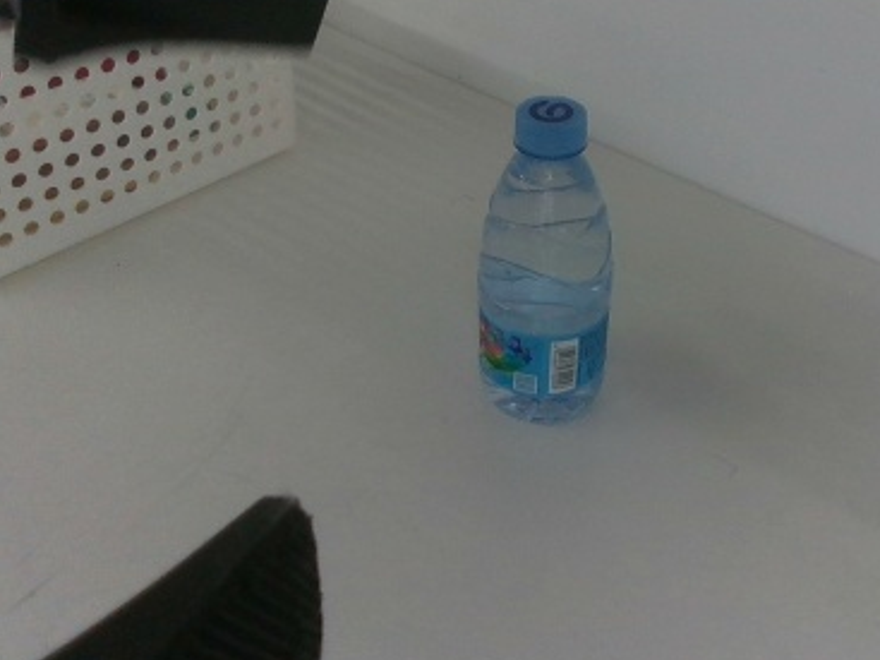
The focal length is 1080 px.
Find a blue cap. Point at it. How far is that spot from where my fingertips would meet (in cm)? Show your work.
Where the fingertips would meet: pixel (624, 579), depth ≈ 11.9 cm
Blue cap: pixel (550, 116), depth ≈ 47.3 cm
Forward = object depth - fingertip depth = 47.3 - 11.9 = 35.4 cm
Right of the fingertips ≈ -1.0 cm
Down from the fingertips ≈ -10.7 cm
Distance = √(forward² + right² + down²) = √(35.4² + (-1.0)² + (-10.7)²) = 37.0 cm
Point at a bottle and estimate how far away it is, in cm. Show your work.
Location: (543, 265)
Edges: (544, 97), (544, 421)
Apparent size = 421 - 97 = 324 px
Actual size ≈ 15.9 cm
Distance from the camera = focal length · actual size / apparent size = 1080 · 15.9 / 324 = 53.0 cm
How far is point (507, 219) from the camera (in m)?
0.485
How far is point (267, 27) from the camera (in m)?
0.282
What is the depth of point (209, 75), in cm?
65.6
